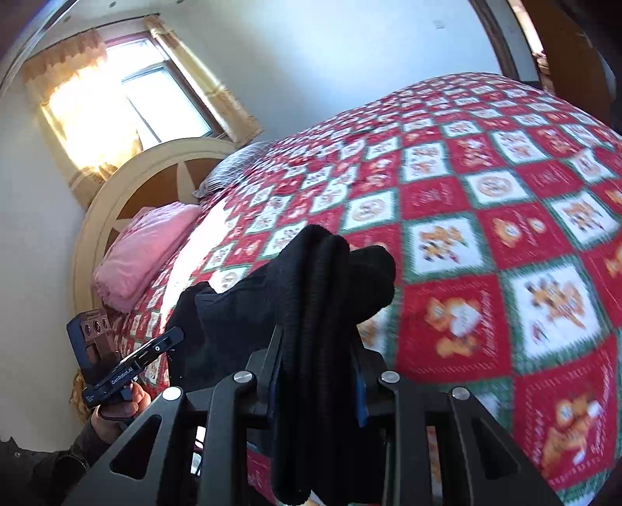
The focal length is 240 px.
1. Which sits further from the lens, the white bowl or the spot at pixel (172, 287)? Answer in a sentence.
This image doesn't seem to have a white bowl in it.
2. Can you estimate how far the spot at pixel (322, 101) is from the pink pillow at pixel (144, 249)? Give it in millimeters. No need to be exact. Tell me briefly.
Roughly 2014 millimeters in a straight line.
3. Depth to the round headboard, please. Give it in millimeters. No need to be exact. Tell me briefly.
Around 1000 millimeters.
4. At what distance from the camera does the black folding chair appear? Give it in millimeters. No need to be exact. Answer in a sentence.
I can't tell, because I don't see any black folding chair.
